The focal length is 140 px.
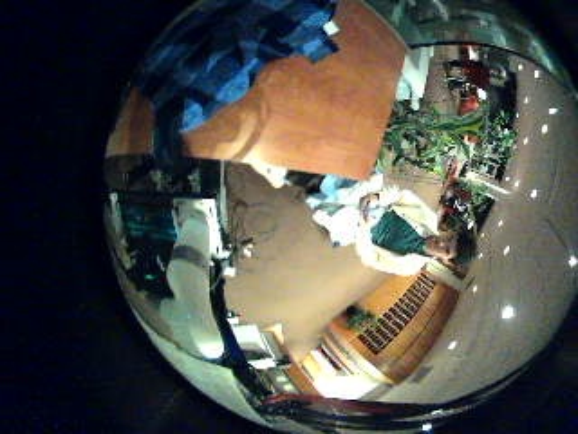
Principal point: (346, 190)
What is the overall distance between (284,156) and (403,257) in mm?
802

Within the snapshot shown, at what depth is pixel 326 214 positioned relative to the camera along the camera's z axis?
57.0 centimetres

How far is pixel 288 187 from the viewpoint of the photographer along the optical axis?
41.95 inches

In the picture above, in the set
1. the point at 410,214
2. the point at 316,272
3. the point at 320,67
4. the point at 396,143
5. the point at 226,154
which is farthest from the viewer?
the point at 316,272

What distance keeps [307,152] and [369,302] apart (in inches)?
192.82

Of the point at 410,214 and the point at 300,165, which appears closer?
the point at 300,165

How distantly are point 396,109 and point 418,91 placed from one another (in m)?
0.542

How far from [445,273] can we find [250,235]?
233.89 inches

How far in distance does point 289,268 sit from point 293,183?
3.985 feet

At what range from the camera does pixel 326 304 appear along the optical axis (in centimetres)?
232.6

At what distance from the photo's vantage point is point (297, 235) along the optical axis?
51.14 inches

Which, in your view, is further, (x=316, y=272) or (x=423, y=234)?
(x=316, y=272)

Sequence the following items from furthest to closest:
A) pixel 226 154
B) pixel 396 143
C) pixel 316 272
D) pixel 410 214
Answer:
pixel 316 272
pixel 410 214
pixel 396 143
pixel 226 154

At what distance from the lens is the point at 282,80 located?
21.8 cm

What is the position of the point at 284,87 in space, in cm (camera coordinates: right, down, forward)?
(-13.2, -21.9, 22.7)

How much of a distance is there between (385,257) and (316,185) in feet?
1.987

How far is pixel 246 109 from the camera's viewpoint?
202 mm

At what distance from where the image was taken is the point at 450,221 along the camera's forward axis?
576.5 centimetres

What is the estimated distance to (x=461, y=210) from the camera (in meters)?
4.917

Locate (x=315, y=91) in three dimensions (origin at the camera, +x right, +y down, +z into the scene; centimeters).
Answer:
(-7.4, -23.4, 27.0)

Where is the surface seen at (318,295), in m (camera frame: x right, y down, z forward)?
(-0.496, 1.867, 2.018)

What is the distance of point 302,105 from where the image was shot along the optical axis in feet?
0.879

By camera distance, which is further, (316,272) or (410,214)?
(316,272)
